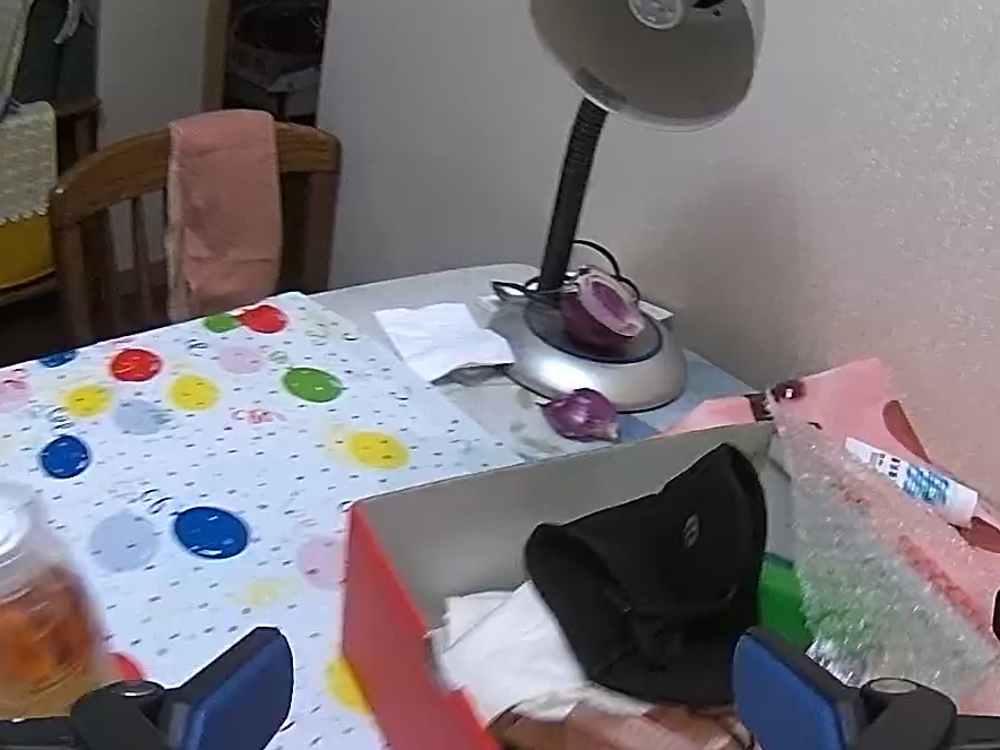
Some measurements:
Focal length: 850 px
### Edge to edge, how wide is the black soft pouch near column 651, row 585 in cm? No need to be exact.
9

### between the black soft pouch near column 651, row 585 and the desk lamp near column 645, row 8 which is further from camera
desk lamp

### Between the red-sided cardboard box near column 431, row 544 and the pink cloth near column 224, row 217, what's closest to the camera?
red-sided cardboard box

